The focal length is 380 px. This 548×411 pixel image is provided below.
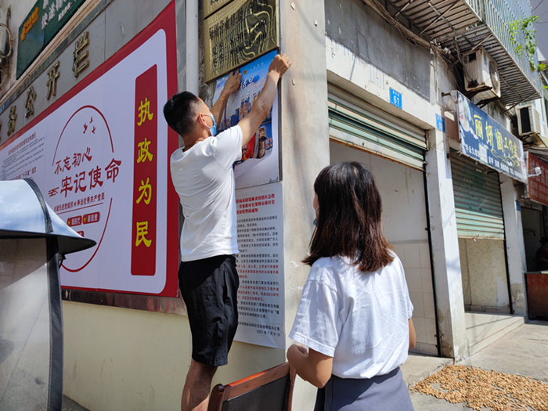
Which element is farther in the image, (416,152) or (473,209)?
(473,209)

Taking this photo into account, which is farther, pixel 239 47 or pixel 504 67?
pixel 504 67

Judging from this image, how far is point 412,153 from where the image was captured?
15.1ft

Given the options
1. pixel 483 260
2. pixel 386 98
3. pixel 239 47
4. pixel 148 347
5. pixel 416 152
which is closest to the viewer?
pixel 239 47

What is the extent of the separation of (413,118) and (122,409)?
4.32 m

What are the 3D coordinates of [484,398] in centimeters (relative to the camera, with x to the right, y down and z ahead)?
(195, 179, 348)

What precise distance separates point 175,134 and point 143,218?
79cm

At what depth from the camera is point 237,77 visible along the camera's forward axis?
2.56m

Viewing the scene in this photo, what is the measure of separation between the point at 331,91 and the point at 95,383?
3.57 metres

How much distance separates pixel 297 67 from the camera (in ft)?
8.43

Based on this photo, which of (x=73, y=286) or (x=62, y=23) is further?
(x=62, y=23)

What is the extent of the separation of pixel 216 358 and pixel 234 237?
2.08 feet

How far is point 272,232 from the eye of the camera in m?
2.32

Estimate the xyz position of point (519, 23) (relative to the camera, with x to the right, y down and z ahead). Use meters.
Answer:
(4.36, -3.23, 6.68)

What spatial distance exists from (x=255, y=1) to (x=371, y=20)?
6.52 ft

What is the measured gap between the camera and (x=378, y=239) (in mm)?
1347

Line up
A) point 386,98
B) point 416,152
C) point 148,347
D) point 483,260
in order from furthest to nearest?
point 483,260, point 416,152, point 386,98, point 148,347

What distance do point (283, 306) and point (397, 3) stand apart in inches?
156

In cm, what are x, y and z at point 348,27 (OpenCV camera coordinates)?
(73, -173, 367)

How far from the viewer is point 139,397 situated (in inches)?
122

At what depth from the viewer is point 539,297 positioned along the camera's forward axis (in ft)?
24.6

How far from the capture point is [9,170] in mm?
6090

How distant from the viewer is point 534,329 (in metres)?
6.54
